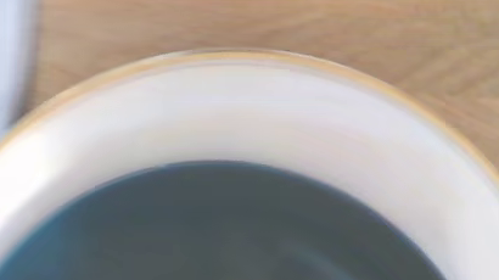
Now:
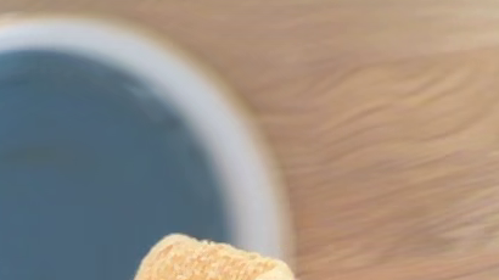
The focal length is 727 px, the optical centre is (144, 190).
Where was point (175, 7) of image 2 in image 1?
[431, 106]
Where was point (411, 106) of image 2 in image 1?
out of view
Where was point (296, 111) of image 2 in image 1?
out of view
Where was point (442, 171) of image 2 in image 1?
out of view
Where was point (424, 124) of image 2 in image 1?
out of view
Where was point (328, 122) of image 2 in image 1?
out of view
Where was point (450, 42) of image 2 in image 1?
out of view
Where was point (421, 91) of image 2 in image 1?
out of view
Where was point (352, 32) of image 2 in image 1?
out of view
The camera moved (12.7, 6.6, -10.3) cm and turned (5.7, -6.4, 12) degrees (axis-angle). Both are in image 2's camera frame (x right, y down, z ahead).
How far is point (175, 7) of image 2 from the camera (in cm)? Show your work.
Same point in image 1: (431, 106)
Lens distortion: small
Without the rotation = (431, 106) rotated by (-5.7, 6.4, -12) degrees = (508, 107)
Shift in x = 508 − 175 = 333 px
Pixels from centre = 508 − 144 = 364 px
Depth = (focal length × move right − pixels from centre × move ahead) / shift = (727 × 12.7 − 364 × (-10.3)) / 333 = (9232.9 − (-3749.2)) / 333 = 12982.1 / 333 = 39.0 cm
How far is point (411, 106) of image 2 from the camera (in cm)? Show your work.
Same point in image 1: out of view, so can't triangulate
Estimated depth ≈ 37.4 cm
